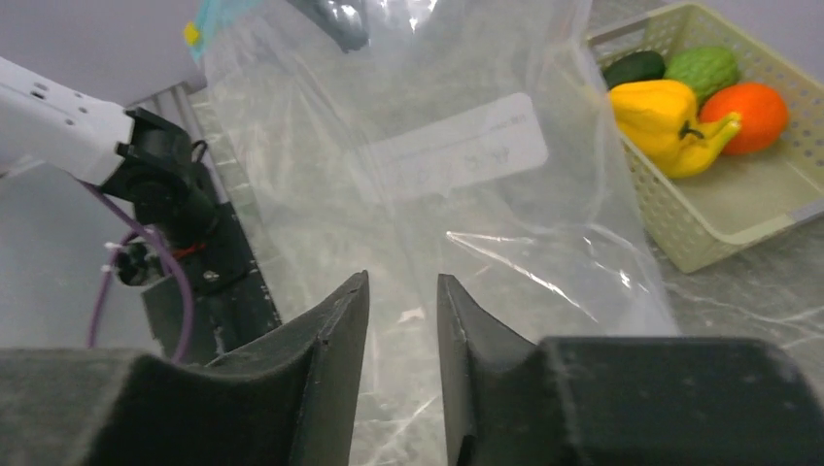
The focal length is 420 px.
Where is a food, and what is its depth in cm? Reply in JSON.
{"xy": [682, 145], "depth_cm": 42.7}
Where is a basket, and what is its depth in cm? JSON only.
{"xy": [753, 204], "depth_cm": 44.2}
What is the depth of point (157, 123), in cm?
40.6
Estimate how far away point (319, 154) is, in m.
0.557
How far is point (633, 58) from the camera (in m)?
0.508
